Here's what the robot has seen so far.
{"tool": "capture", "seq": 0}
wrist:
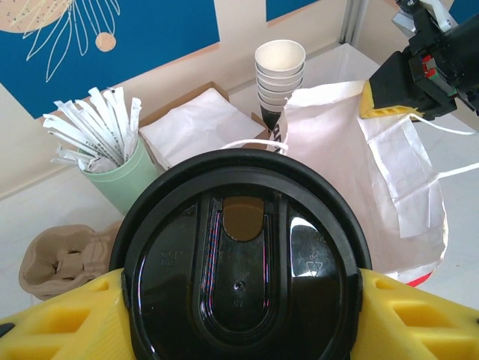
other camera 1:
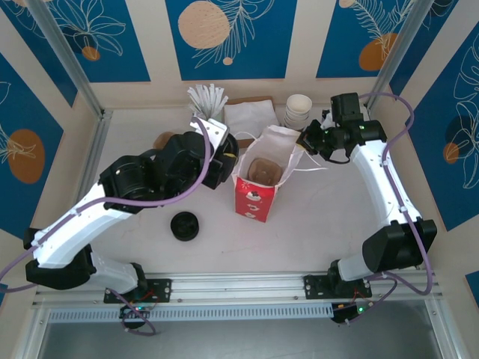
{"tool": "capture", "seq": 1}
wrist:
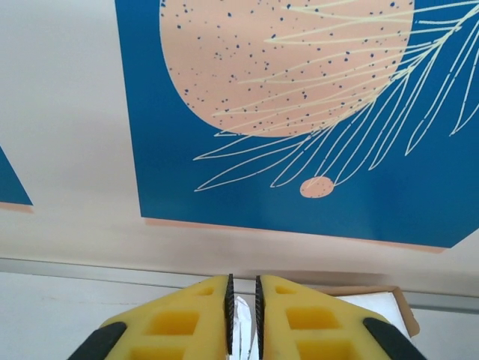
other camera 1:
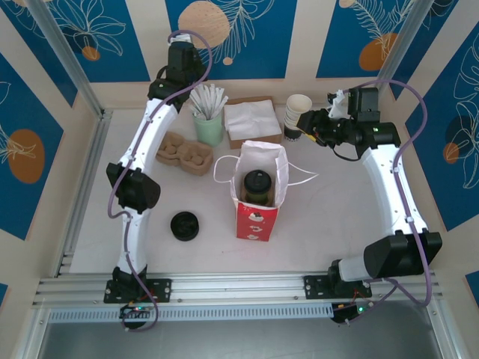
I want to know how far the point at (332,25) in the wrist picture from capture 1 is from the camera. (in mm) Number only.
194

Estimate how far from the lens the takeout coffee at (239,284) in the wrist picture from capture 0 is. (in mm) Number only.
89

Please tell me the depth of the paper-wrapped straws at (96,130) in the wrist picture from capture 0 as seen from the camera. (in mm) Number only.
481

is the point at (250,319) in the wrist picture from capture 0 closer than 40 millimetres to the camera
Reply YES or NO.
NO

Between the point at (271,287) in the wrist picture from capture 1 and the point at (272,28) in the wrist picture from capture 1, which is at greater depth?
point at (272,28) in the wrist picture from capture 1

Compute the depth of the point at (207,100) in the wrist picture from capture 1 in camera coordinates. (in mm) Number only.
236

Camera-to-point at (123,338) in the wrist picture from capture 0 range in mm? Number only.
81

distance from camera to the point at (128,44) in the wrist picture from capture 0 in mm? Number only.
565

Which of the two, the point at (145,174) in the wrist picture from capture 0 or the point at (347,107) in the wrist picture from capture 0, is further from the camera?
point at (145,174) in the wrist picture from capture 0

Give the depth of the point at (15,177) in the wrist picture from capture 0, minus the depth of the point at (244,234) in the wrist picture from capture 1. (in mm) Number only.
258

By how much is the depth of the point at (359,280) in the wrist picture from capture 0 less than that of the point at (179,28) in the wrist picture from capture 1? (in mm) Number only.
110

